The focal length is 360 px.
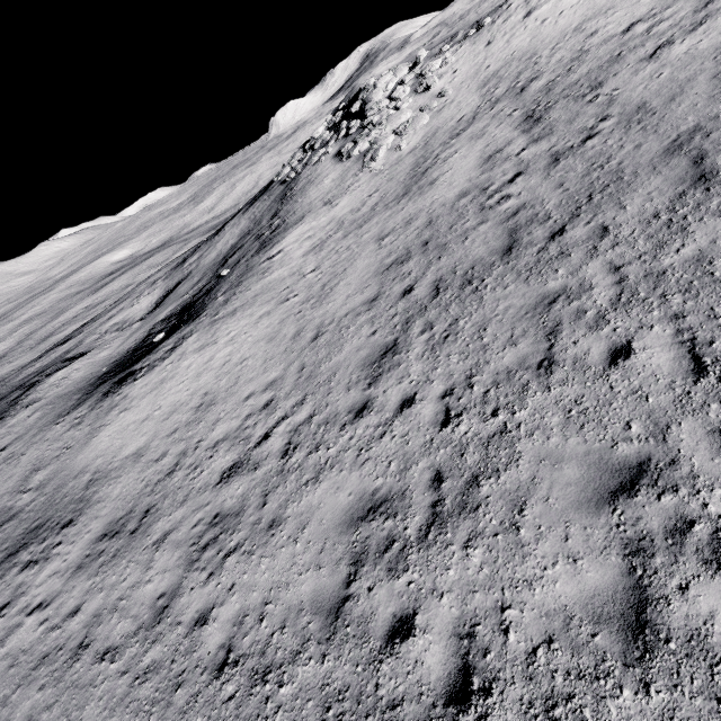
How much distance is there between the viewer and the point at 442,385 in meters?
7.95

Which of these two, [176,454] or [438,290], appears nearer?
[438,290]

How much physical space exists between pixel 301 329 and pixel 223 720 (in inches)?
382

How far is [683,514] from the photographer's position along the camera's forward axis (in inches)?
184

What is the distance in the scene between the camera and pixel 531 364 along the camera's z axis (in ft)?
23.6

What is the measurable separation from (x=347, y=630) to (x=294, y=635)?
984 mm

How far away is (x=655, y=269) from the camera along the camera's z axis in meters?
7.18

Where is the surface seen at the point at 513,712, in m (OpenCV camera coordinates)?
(1.79, 4.13, 4.23)

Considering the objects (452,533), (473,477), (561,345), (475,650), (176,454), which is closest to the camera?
(475,650)

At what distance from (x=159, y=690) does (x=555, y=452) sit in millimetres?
7985

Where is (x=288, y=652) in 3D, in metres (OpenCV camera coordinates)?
(-1.15, 4.69, 5.79)

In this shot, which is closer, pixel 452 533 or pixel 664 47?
pixel 452 533

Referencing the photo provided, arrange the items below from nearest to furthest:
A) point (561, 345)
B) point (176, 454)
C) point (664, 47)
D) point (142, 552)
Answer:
point (561, 345)
point (142, 552)
point (176, 454)
point (664, 47)

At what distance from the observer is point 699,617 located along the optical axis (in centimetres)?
404

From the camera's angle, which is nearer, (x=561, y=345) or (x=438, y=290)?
(x=561, y=345)

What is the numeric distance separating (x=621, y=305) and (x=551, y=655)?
6.04m

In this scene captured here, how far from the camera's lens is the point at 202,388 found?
13039mm

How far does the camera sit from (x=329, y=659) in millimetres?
5469

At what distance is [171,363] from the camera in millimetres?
15422

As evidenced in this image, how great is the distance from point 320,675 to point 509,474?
4.22 m

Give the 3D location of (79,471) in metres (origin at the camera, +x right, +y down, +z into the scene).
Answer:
(-10.11, 3.99, 12.96)

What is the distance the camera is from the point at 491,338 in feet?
26.6

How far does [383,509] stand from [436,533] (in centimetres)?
112
